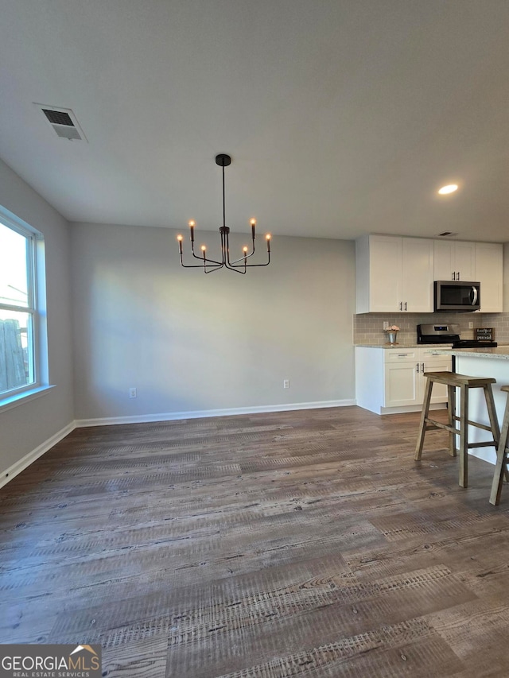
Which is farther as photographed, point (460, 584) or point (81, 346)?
point (81, 346)

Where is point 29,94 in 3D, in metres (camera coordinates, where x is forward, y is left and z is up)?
(1.54, 1.30, 1.41)

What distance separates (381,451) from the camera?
2.67m

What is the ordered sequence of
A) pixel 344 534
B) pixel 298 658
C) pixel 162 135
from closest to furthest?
pixel 298 658 < pixel 344 534 < pixel 162 135

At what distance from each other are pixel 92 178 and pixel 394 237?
388 cm

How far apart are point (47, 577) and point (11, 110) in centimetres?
267

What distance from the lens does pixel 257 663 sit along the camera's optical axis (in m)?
0.97

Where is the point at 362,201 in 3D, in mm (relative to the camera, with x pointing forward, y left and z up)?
(2873, -1160, 1481)

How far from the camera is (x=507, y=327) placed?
462 centimetres

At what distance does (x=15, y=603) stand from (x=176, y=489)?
39.5 inches

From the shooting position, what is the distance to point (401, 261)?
4.02 m

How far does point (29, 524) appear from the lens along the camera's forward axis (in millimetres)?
1705

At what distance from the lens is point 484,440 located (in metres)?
2.50

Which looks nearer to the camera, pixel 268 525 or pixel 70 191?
pixel 268 525

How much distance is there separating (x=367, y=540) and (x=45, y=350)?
10.9ft

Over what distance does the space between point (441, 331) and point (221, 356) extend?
12.1ft

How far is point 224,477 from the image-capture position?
2236mm

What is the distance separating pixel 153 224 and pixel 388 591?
404 centimetres

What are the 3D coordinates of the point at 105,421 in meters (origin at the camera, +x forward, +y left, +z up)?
(3.54, 1.98, -1.10)

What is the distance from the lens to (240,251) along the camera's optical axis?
3.89 meters

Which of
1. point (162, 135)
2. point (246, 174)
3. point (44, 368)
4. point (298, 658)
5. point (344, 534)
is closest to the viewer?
point (298, 658)

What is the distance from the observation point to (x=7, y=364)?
2398mm

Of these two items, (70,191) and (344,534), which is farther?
(70,191)
